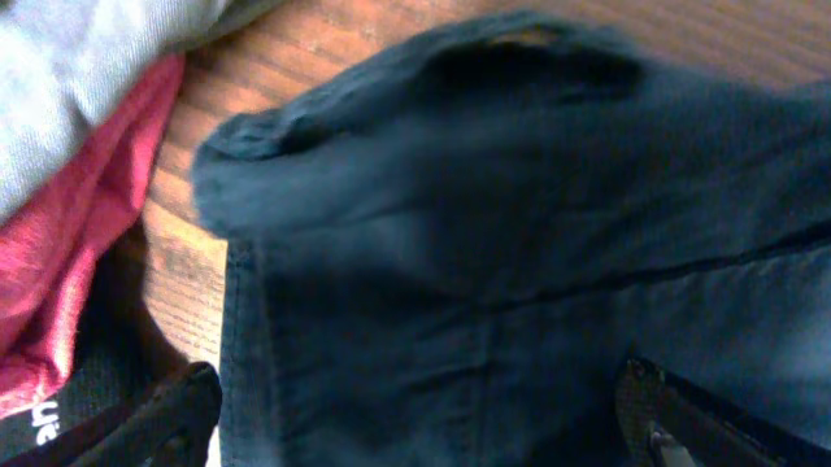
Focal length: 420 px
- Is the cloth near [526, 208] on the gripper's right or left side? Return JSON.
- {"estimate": "right"}
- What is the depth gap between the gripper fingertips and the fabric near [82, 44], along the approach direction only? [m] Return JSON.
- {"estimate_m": 0.017}
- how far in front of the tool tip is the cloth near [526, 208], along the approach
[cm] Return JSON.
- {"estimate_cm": 4.4}
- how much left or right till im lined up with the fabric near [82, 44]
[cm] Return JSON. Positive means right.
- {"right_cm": -6.3}
